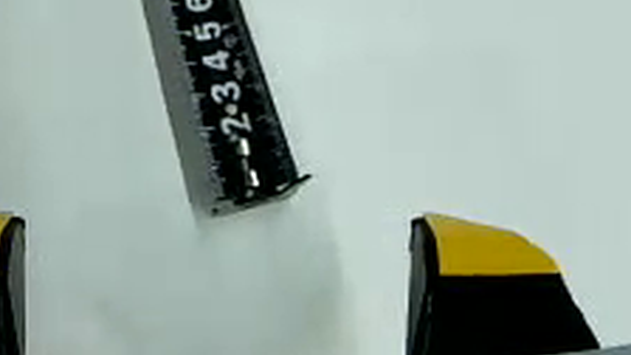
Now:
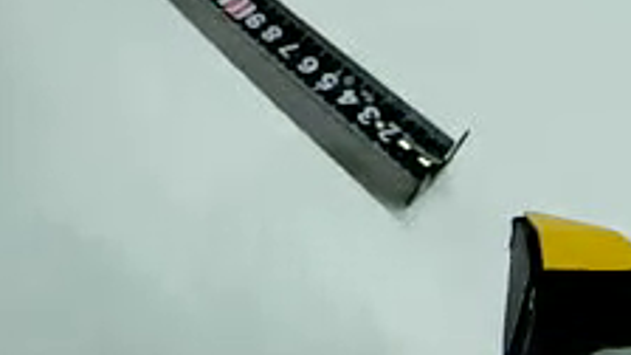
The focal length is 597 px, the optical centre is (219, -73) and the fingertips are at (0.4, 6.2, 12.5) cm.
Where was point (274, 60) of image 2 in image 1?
out of view
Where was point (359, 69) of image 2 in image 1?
[246, 32]
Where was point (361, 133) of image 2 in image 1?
[203, 110]
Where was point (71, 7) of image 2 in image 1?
out of view
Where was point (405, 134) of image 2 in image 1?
[251, 135]
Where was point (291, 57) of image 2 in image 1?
out of view
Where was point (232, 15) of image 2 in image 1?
out of view
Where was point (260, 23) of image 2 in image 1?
out of view
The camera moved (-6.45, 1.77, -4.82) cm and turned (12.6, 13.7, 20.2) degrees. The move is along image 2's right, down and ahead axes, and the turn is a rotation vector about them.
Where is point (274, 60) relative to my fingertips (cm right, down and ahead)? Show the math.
In image 1: out of view, so can't triangulate
Estimated depth ≈ 21.5 cm
Right of the camera = (x - centre x) × depth / focal length = (274 - 219) × 21.5 / 597 = 2.0 cm
Down from the camera = (y - centre y) × depth / focal length = (60 - (-73)) × 21.5 / 597 = 4.8 cm
Offset = (right, down, depth) - fingertips = (2.0, 4.8, 21.5) - (0.4, 6.2, 12.5) = (1.6, -1.4, 9.0) cm
Would closing now pinch that exact spot? no
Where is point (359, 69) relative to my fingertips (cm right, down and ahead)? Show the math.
In image 1: (246, 32)
Lens distortion: small
Without the rotation = (246, 32) rotated by (-12.6, -13.7, -20.2) degrees = (163, 183)
Parallax in x = 163 - 359 = -196 px
Pixels from centre = 163 - 219 = -56 px
Depth = (focal length × move right - pixels from centre × move ahead) / parallax = (597 × (-6.45) - (-56) × (-4.82)) / (-196) = (-3850.65 - 269.92) / (-196) = -4120.57 / (-196) = 21.0 cm
Right of the camera ≈ 5.1 cm
Down from the camera ≈ 5.2 cm
Offset = (right, down, depth) - fingertips = (5.1, 5.2, 21.0) - (0.4, 6.2, 12.5) = (4.7, -1.0, 8.5) cm
Would closing now pinch that exact spot? no
